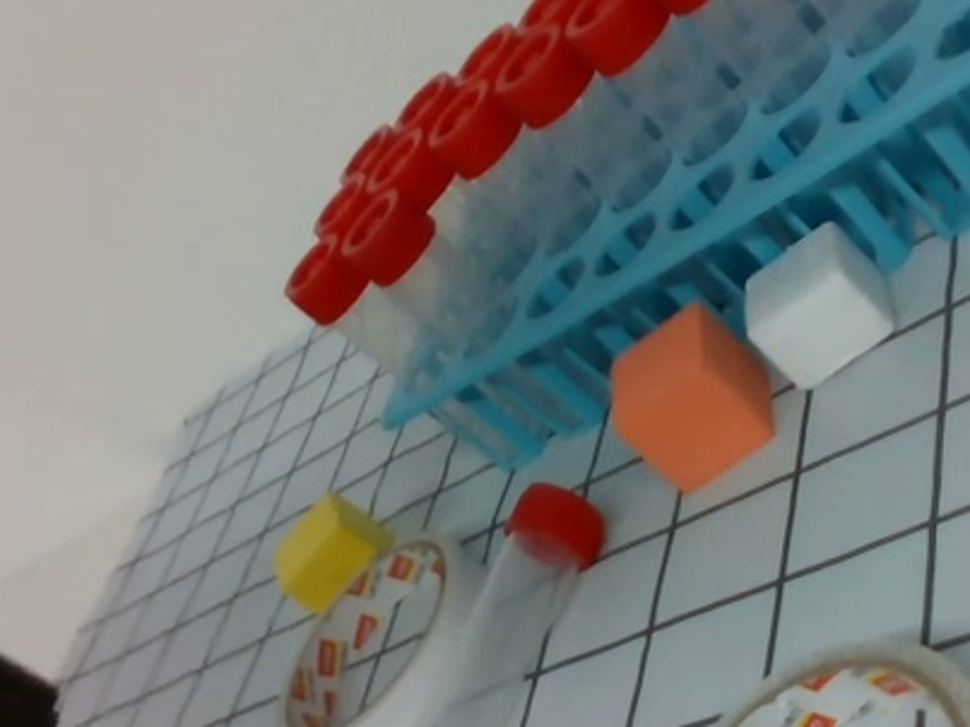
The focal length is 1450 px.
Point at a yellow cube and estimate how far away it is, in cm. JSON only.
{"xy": [333, 552], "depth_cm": 52.9}
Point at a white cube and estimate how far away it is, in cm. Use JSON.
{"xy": [824, 309], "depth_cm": 40.7}
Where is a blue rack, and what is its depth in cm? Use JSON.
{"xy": [836, 140], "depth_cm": 39.5}
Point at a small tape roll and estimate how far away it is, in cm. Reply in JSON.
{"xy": [367, 663], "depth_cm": 52.3}
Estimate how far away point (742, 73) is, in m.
0.430
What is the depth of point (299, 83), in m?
0.702
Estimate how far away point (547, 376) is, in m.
0.489
